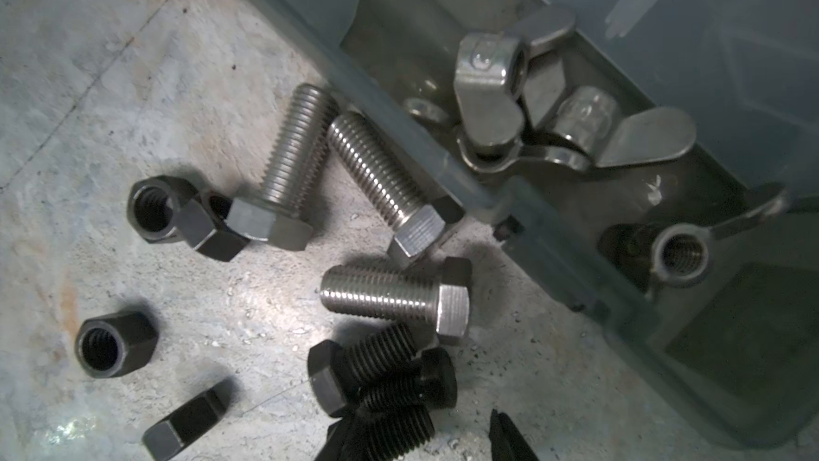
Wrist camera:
Does a tool sliding straight from the silver screw at (362, 292) to the black nut at (115, 342) move toward the image's left edge?
yes
Between the claim that the thinner screw at (297, 158) is further left than the black nut at (115, 342) and the claim that the black nut at (115, 342) is further left than the thinner screw at (297, 158), which is correct, the second claim or the first claim?
the second claim
